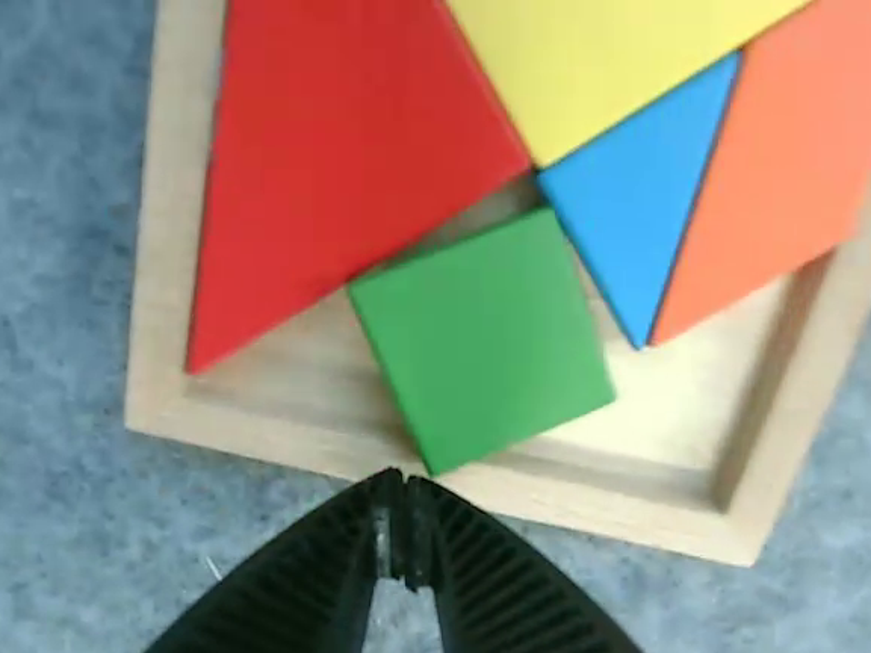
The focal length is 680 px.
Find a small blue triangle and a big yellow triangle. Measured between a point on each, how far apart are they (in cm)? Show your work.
Small blue triangle: pixel (638, 188), depth ≈ 10.6 cm
Big yellow triangle: pixel (601, 52), depth ≈ 10.0 cm
Offset in the image plane ≈ 2.0 cm
Depth offset = 10.6 - 10.0 = 0.6 cm
Total distance = √(offset in the image plane² + depth offset²) = √(2.0² + 0.6²) = 2.1 cm
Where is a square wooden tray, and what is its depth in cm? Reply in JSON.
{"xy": [159, 324], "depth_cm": 11.7}
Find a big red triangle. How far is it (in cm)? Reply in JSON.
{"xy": [330, 168], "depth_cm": 10.6}
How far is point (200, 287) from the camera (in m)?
0.113
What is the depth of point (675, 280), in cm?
11.1
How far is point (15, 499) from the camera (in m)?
0.137
